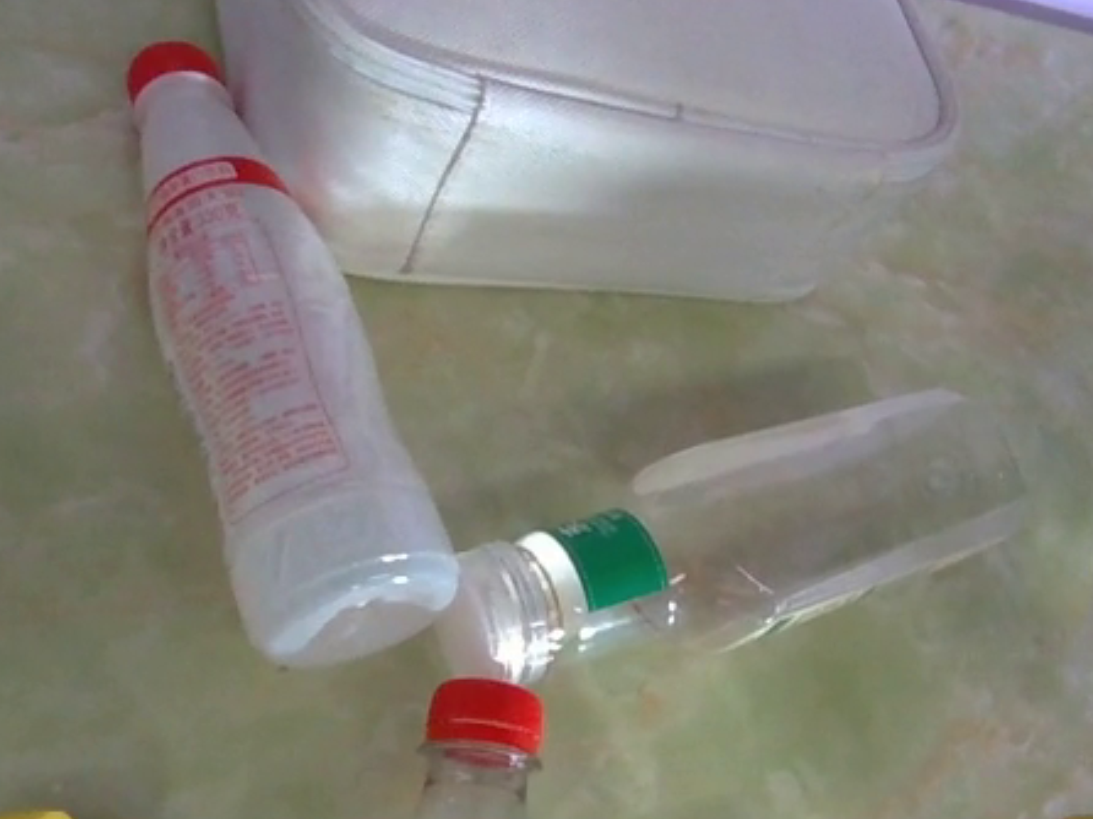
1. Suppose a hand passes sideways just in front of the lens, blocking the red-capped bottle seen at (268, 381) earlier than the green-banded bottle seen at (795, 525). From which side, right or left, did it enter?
left
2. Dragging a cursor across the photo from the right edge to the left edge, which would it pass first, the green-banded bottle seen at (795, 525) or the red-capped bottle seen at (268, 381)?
the green-banded bottle
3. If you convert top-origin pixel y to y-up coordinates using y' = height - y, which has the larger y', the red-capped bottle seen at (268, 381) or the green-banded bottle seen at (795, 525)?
the red-capped bottle
